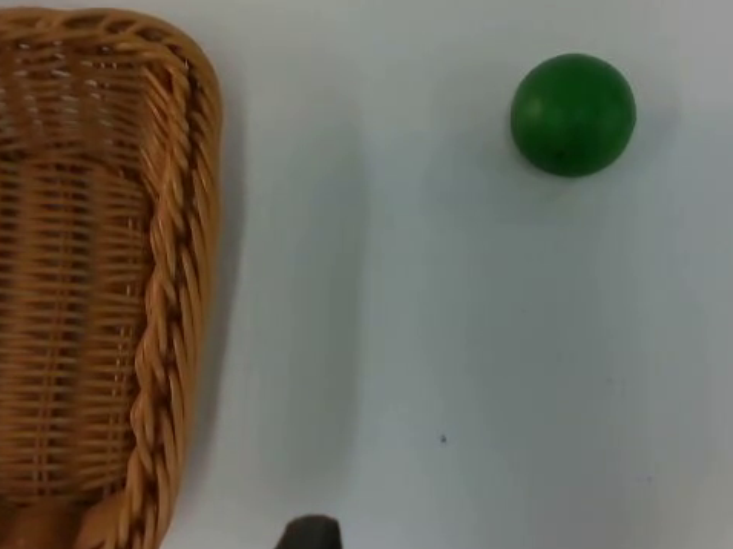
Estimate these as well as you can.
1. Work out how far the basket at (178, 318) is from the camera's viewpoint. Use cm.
Its depth is about 29.3 cm.
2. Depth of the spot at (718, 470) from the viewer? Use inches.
12.9 in or so.
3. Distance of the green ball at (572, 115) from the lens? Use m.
0.334 m.
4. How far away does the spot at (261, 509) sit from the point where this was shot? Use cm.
Estimated at 33.3 cm.
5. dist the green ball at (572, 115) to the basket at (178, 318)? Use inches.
The distance is about 6.1 in.
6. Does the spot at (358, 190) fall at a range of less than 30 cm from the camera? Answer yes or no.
no
